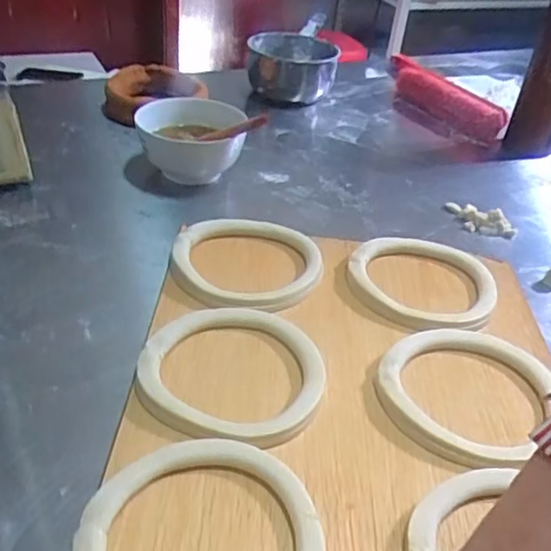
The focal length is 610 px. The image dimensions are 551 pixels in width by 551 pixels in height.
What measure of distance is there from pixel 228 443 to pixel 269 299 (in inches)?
7.83

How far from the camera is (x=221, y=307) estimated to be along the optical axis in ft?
2.010

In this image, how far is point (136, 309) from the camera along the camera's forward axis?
0.627m

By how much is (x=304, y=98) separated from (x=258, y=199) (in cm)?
39.5

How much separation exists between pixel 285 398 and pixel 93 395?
16.9 cm

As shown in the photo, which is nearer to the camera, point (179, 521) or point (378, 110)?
point (179, 521)

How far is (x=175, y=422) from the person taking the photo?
491mm

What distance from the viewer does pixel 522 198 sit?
914 millimetres

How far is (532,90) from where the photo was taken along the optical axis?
1041mm

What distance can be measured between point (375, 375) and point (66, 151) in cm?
57.1

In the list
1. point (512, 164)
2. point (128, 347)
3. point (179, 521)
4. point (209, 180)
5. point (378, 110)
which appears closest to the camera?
point (179, 521)

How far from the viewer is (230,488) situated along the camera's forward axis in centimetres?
45.3

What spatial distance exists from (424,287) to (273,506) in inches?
13.54

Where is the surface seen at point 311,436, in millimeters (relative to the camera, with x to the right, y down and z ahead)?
(30, 133, 499)

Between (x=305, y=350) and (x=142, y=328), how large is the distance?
0.166 metres

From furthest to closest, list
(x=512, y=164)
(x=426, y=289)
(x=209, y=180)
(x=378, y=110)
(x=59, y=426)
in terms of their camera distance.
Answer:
1. (x=378, y=110)
2. (x=512, y=164)
3. (x=209, y=180)
4. (x=426, y=289)
5. (x=59, y=426)

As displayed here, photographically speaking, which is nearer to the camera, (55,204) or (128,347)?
(128,347)

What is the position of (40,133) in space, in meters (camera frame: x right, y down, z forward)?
(-0.331, -0.199, 0.866)

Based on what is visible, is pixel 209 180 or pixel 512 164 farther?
pixel 512 164

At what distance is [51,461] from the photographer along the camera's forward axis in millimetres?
465

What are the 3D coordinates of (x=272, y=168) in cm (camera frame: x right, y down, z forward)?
(-0.5, -15.8, 91.9)

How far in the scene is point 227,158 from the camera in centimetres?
82.8

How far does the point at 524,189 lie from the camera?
3.092 feet
